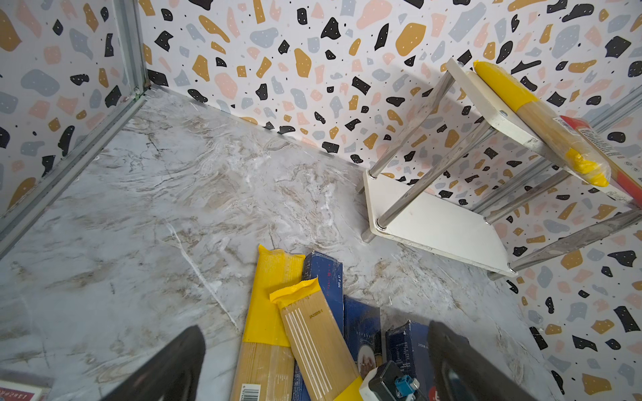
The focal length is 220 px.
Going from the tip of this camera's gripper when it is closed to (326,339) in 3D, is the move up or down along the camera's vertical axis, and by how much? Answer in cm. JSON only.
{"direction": "down", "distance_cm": 13.5}

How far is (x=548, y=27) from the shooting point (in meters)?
0.502

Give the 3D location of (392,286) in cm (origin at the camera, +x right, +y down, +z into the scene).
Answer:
(17.1, 16.5, 51.3)

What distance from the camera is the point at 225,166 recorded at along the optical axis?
0.506m

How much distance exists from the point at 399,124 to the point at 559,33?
1.214ft

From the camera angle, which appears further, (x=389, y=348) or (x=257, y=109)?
(x=257, y=109)

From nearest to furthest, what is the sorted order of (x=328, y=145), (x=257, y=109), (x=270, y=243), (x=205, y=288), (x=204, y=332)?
(x=204, y=332) → (x=205, y=288) → (x=270, y=243) → (x=257, y=109) → (x=328, y=145)

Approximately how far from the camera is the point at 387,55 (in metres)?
0.532

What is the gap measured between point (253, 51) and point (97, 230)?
1.455 feet

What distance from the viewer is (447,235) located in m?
0.594

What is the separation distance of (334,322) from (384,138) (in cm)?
53.9

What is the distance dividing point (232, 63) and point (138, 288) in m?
0.474

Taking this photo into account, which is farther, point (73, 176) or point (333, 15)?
point (333, 15)

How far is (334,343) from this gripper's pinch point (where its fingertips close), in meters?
0.289

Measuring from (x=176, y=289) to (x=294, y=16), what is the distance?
530 millimetres

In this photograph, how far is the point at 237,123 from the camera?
605 millimetres

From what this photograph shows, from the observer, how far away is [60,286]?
0.292 metres

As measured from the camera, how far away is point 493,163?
2.497 feet

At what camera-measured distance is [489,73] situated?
42.3 centimetres

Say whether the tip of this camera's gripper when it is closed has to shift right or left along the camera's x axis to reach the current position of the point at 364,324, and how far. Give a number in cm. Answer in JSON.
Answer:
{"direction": "right", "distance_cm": 8.6}

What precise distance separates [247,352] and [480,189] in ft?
3.041

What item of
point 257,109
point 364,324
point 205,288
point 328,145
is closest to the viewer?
point 205,288

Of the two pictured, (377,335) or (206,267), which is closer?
(206,267)

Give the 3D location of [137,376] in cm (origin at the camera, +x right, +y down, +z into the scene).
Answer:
(-5.4, 4.6, 6.7)

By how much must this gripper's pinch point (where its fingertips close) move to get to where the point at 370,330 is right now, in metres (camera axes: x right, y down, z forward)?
(0.097, 0.155, 0.311)

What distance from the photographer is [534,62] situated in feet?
1.823

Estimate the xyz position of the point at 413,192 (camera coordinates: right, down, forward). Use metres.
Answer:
(0.187, -0.029, 0.439)
